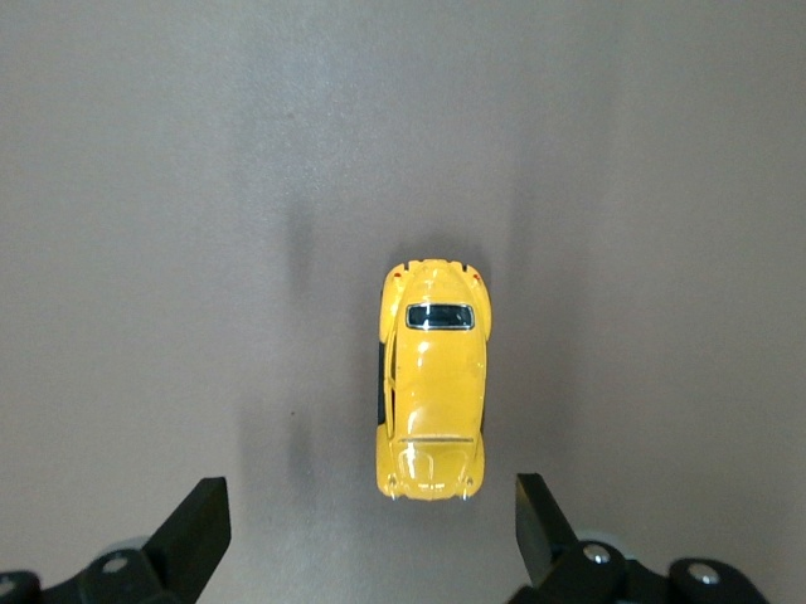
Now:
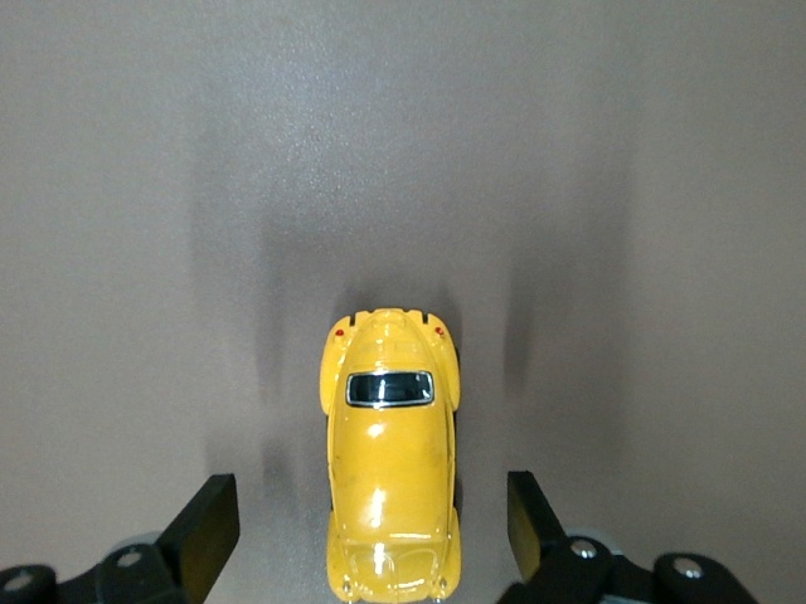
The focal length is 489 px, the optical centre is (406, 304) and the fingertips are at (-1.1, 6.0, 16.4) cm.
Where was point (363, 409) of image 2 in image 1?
[419, 331]
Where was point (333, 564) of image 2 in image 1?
[382, 464]
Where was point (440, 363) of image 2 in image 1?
[477, 300]
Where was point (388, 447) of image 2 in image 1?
[436, 361]
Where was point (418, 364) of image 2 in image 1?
[461, 299]
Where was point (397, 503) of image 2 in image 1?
[440, 407]
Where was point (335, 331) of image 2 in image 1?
[393, 274]
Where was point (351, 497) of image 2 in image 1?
[404, 401]
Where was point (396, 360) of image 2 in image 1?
[443, 295]
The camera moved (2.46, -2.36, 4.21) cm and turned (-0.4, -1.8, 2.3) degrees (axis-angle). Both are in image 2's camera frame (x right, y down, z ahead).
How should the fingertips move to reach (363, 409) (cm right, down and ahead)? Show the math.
Same point in image 1: (419, 331)
Lens distortion: small
With the camera's turn undone = (419, 331) rotated by (0.4, 1.8, -2.3) degrees = (435, 327)
Shift in y = 327 - 409 = -82 px
Pixels from centre = 327 - 304 = 23 px
Depth = (focal length * move down - pixels from centre * move ahead) / shift = (489 * (-2.36) - 23 * 4.21) / (-82) = (-1154.04 - 96.83) / (-82) = -1250.87 / (-82) = 15.3 cm
Right of the camera = (x - centre x) * depth / focal length = (363 - 406) * 15.3 / 489 = -1.3 cm
Down from the camera = (y - centre y) * depth / focal length = (409 - 304) * 15.3 / 489 = 3.3 cm
Offset = (right, down, depth) - fingertips = (-1.3, 3.3, 15.3) - (-1.1, 6.0, 16.4) = (-0.2, -2.7, -1.1) cm
Would closing now pinch that exact spot? no
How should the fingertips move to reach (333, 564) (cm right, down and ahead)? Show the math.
Same point in image 1: (382, 464)
Lens distortion: small
With the camera's turn undone = (382, 464) rotated by (0.4, 1.8, -2.3) degrees = (404, 461)
Shift in y = 461 - 564 = -103 px
Pixels from centre = 461 - 304 = 157 px
Depth = (focal length * move down - pixels from centre * move ahead) / shift = (489 * (-2.36) - 157 * 4.21) / (-103) = (-1154.04 - 660.97) / (-103) = -1815.01 / (-103) = 17.6 cm
Right of the camera ≈ -2.7 cm
Down from the camera ≈ 9.5 cm
Offset = (right, down, depth) - fingertips = (-2.7, 9.5, 17.6) - (-1.1, 6.0, 16.4) = (-1.6, 3.5, 1.2) cm
Would closing now pinch that exact spot? no
